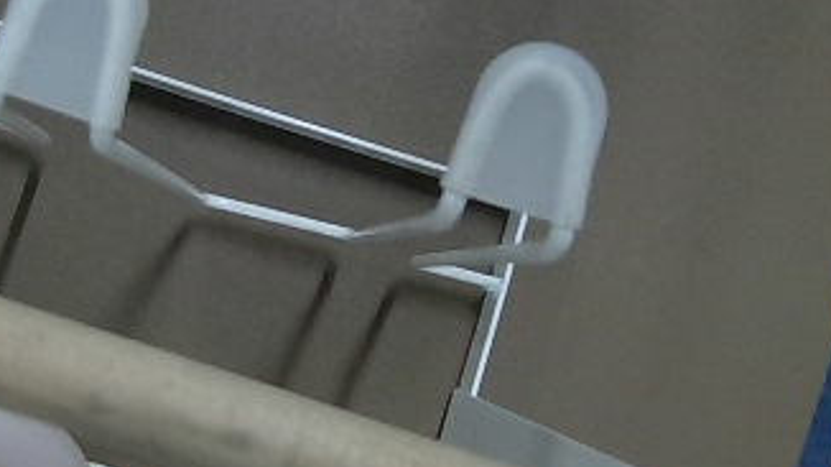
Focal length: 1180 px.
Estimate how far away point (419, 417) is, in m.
0.324
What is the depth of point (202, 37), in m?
0.326
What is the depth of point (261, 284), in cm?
32.3
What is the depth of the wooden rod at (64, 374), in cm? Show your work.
True size ≈ 1.2 cm
Opposite edges: (50, 416), (81, 325)
Size in the image = sqrt((81 - 50)^2 + (416 - 325)^2) = 96 px
Depth = focal length * true size / size in the image = 1180 * 1.2 / 96 = 14.8 cm
